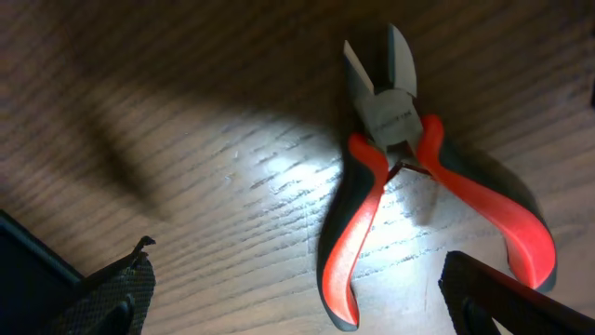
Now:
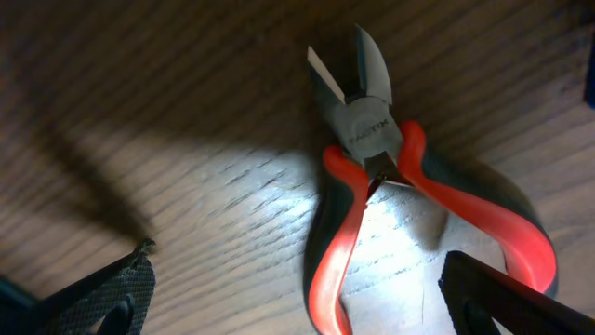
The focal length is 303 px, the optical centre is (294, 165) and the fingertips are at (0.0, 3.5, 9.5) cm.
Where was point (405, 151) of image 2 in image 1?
[425, 141]
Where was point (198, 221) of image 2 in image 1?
[225, 197]
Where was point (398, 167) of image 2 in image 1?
[417, 156]
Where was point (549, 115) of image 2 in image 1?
[558, 118]
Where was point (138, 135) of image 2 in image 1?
[180, 112]
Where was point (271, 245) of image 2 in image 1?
[290, 225]
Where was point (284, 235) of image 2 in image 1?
[303, 216]
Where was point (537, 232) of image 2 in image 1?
[540, 225]
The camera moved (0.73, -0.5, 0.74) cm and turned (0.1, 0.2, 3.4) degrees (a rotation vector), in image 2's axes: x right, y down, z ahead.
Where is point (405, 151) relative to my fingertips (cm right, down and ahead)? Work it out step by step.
Match in image 1: (425, 141)
Lens distortion: small
With the camera's turn undone = (425, 141) rotated by (-0.1, -0.2, -3.4) degrees = (422, 134)
Shift in x = 422 - 405 = 17 px
Pixels from centre = 422 - 294 = 128 px
Depth = (focal length · move right - pixels from centre · move ahead) / shift = (303 · 0.73 - 128 · 0.74) / 17 = (221.19 - 94.72) / 17 = 126.47 / 17 = 7.4 cm
Right of the camera = (x - centre x) · depth / focal length = (405 - 294) · 7.4 / 303 = 2.7 cm
Down from the camera = (y - centre y) · depth / focal length = (151 - 165) · 7.4 / 303 = -0.3 cm
Offset = (right, down, depth) - fingertips = (2.7, -0.3, 7.4) - (0.0, 3.5, 9.5) = (2.7, -3.8, -2.1) cm
Between the fingers? no
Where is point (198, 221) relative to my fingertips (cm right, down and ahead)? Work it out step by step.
Match in image 1: (225, 197)
Lens distortion: small
With the camera's turn undone = (225, 197) rotated by (-0.1, -0.2, -3.4) degrees = (226, 202)
Shift in x = 226 - 198 = 28 px
Pixels from centre = 226 - 294 = -68 px
Depth = (focal length · move right - pixels from centre · move ahead) / shift = (303 · 0.73 - (-68) · 0.74) / 28 = (221.19 - (-50.32)) / 28 = 271.51 / 28 = 9.7 cm
Right of the camera = (x - centre x) · depth / focal length = (198 - 294) · 9.7 / 303 = -3.1 cm
Down from the camera = (y - centre y) · depth / focal length = (221 - 165) · 9.7 / 303 = 1.8 cm
Offset = (right, down, depth) - fingertips = (-3.1, 1.8, 9.7) - (0.0, 3.5, 9.5) = (-3.1, -1.7, 0.2) cm
Between the fingers? maybe
